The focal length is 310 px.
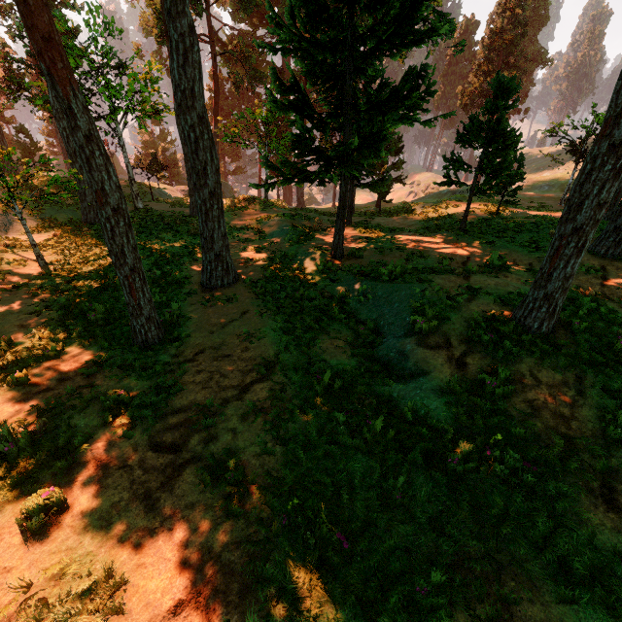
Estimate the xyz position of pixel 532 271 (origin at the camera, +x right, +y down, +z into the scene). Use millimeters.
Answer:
(7726, -1375, 10867)

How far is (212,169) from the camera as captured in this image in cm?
1005

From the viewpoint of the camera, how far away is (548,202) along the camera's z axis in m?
29.9

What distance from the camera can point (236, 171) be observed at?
59562mm

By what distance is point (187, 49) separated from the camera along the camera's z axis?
28.2 ft

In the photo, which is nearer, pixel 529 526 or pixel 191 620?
pixel 191 620

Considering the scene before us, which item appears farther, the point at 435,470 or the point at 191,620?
the point at 435,470

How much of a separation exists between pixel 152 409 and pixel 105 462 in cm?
123

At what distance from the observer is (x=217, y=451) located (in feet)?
18.5

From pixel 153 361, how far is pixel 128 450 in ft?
8.88

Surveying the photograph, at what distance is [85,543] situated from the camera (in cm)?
437

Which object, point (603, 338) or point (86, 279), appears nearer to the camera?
point (603, 338)

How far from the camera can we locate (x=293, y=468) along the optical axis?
17.2ft

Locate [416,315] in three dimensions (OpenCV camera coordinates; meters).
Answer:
(2.70, 0.11, 7.97)

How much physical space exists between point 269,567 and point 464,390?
15.0 ft

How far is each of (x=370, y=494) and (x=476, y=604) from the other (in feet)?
5.50

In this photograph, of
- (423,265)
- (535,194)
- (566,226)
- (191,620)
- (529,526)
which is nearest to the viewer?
(191,620)

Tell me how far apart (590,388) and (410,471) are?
4023 millimetres

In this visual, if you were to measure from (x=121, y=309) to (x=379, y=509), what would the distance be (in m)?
9.83

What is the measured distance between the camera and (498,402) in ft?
19.2

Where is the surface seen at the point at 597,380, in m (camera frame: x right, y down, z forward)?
(5.68, 1.38, 6.18)

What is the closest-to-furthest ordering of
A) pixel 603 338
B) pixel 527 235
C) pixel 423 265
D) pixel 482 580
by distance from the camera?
1. pixel 482 580
2. pixel 603 338
3. pixel 423 265
4. pixel 527 235

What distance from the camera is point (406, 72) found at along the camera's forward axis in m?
8.52
